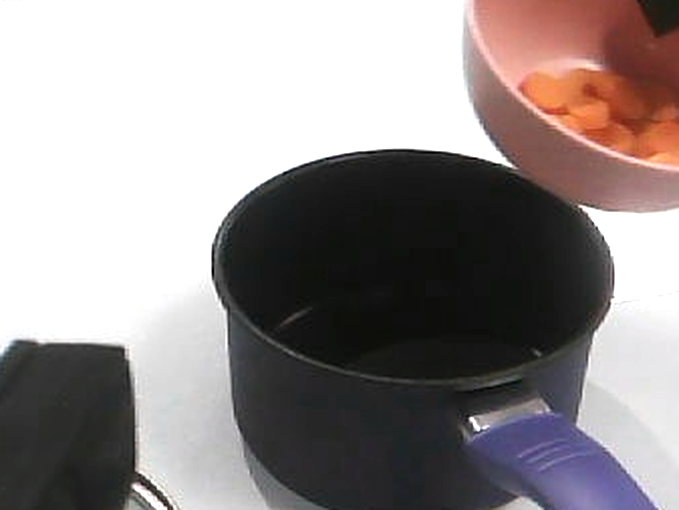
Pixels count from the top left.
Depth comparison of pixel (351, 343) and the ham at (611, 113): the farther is pixel (351, 343).
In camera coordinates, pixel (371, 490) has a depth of forty centimetres.
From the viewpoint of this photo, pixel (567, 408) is forty centimetres away.
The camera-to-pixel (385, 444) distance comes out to thirty-eight centimetres.
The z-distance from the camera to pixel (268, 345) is thirty-eight centimetres.
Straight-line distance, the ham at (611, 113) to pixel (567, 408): twelve centimetres.
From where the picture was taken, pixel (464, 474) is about thirty-nine centimetres away.
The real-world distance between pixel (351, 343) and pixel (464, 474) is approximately twelve centimetres.
